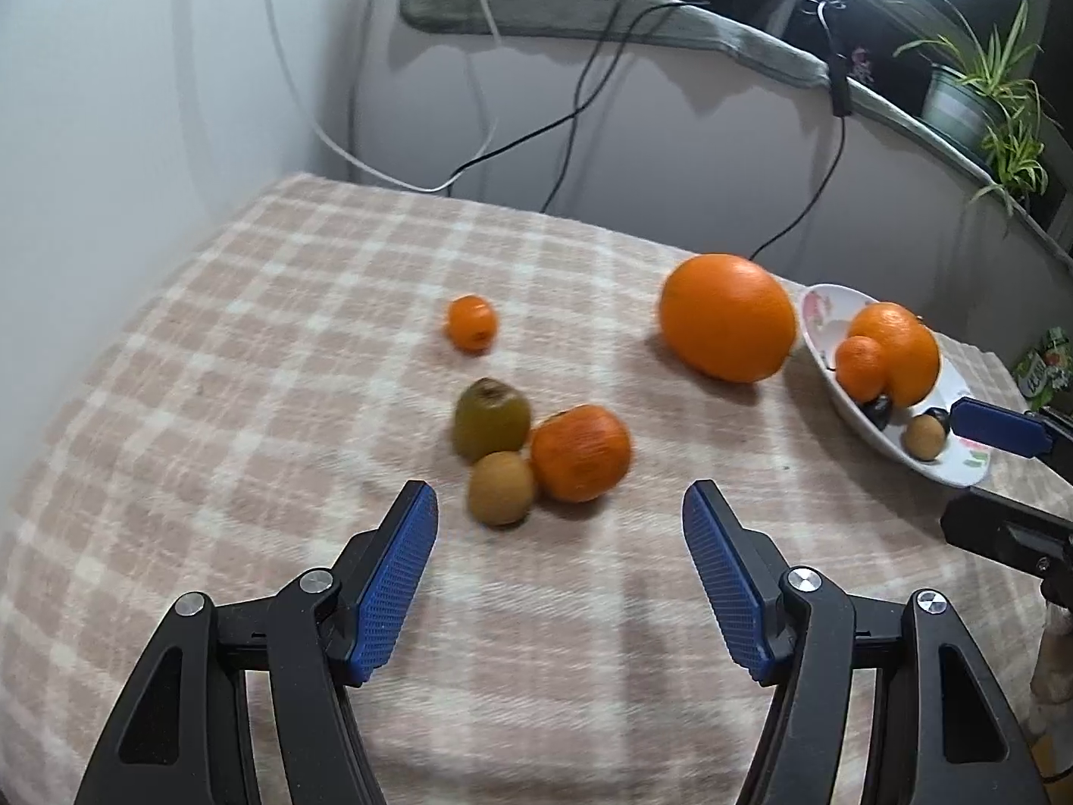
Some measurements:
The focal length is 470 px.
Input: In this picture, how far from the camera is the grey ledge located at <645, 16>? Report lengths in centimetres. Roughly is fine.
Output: 34 centimeters
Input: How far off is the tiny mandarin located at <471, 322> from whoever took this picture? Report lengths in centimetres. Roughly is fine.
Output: 21 centimeters
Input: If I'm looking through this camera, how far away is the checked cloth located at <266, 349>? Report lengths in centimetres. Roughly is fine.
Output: 19 centimeters
